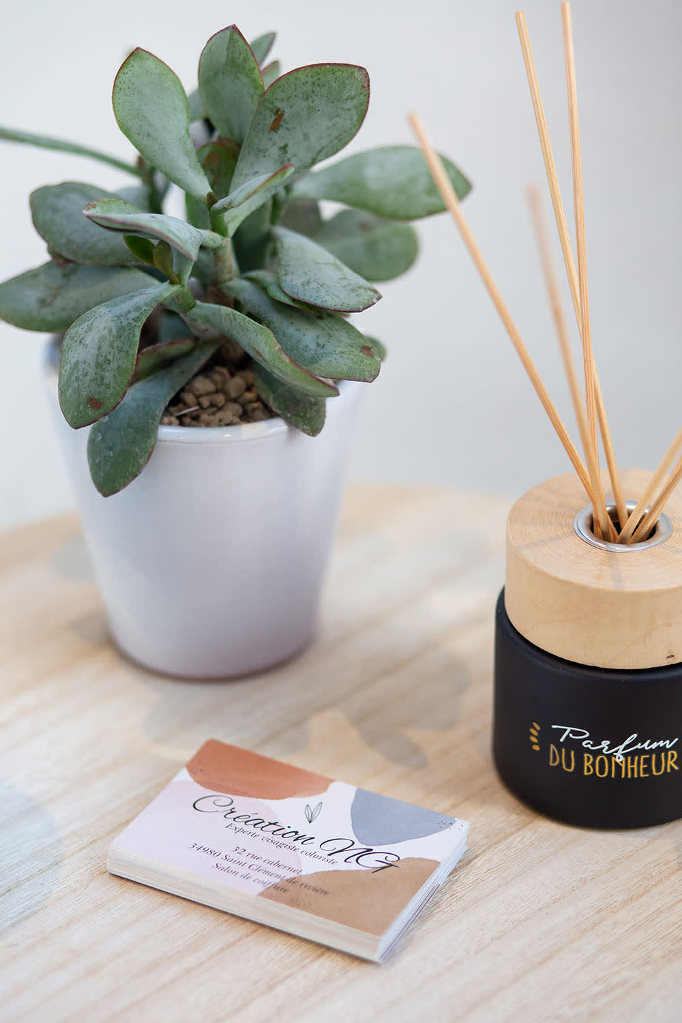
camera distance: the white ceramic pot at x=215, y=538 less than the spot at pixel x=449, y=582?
Yes
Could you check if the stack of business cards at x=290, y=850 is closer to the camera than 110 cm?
Yes
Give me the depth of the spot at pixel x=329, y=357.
47.6 cm
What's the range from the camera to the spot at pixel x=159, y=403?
49.2 cm
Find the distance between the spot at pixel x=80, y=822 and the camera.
49.1 cm
